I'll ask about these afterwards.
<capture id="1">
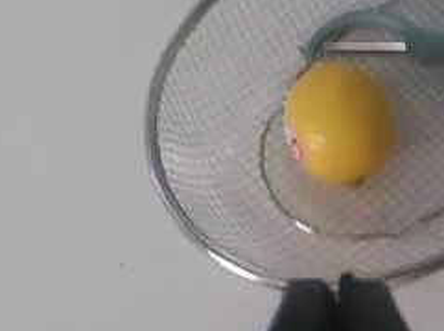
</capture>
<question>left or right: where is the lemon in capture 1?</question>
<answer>right</answer>
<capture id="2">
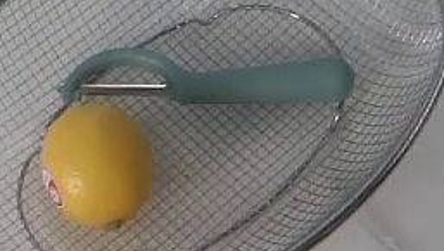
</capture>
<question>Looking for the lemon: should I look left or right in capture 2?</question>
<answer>left</answer>
